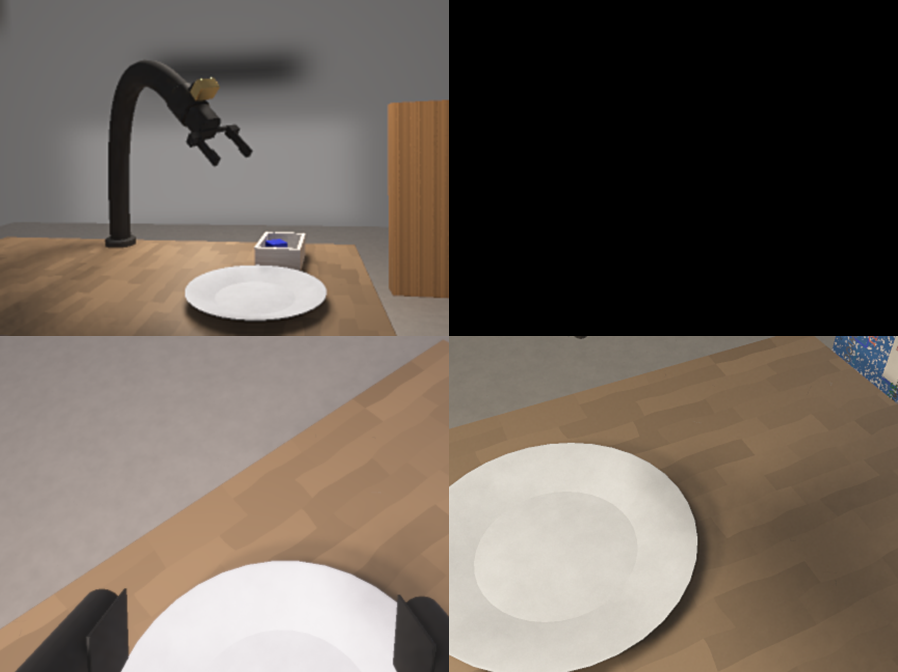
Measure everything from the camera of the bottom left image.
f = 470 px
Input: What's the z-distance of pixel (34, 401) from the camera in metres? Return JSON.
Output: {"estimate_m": 2.09}
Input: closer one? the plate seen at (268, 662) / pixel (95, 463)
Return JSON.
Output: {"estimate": "plate seen at (268, 662)"}
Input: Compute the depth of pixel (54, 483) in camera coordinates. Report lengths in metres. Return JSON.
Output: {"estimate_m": 1.77}
